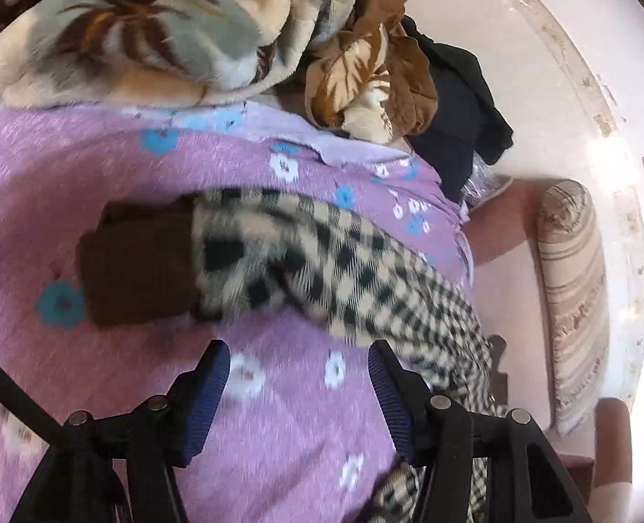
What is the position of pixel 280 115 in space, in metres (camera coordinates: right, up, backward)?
(-0.034, 0.125, -0.222)

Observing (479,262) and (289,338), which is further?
(479,262)

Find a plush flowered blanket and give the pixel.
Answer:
[125,29]

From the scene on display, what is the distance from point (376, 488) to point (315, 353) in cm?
13.8

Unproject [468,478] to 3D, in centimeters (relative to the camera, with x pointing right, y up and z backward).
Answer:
(3.3, -4.7, -4.4)

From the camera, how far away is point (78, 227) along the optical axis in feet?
0.30

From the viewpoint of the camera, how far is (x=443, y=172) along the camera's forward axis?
1.521ft

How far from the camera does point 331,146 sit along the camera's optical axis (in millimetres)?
257

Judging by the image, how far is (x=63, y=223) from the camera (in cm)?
8.8

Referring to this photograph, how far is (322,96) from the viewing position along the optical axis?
0.22 m

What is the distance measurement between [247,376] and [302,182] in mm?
145

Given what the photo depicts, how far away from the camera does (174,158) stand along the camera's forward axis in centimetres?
13.9

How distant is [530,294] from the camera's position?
0.53 m

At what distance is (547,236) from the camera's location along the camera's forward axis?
46.0 cm

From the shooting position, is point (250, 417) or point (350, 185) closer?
point (250, 417)

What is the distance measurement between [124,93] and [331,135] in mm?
191

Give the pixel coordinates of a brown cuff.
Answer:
[139, 267]

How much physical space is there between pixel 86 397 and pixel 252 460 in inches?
3.59

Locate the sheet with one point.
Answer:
(46, 192)

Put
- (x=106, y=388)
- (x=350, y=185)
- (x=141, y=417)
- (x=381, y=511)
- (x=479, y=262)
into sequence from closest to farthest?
(x=141, y=417) < (x=106, y=388) < (x=381, y=511) < (x=350, y=185) < (x=479, y=262)
